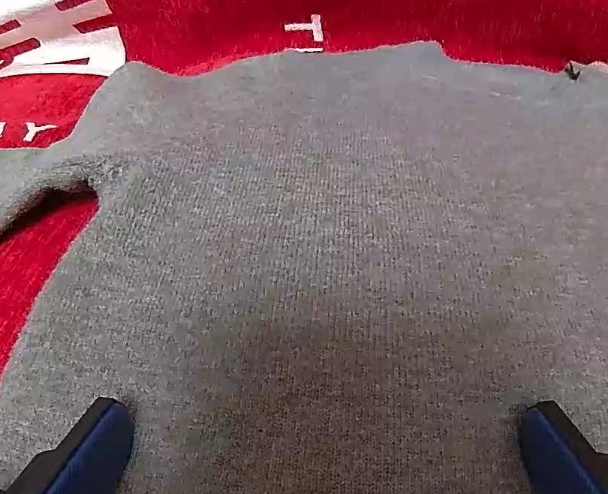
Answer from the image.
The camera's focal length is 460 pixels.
(1) Less than 0.22 metres between the lens and point (596,232)? (Y/N)
Solution: Y
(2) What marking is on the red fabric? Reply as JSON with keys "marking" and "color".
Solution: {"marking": "lettering", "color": "white"}
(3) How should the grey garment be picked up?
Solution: Pinch a fold of the fabric gently and lift slowly so the knit doesn't snag or stretch.
(4) Are the camera and point (588,190) more than 0.4 metres apart? (Y/N)
Solution: N
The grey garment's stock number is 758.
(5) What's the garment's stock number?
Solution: The grey garment's stock number is 758.
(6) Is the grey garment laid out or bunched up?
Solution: It is laid out mostly flat, with a sleeve out to the left.
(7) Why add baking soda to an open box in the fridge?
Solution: To absorb odors
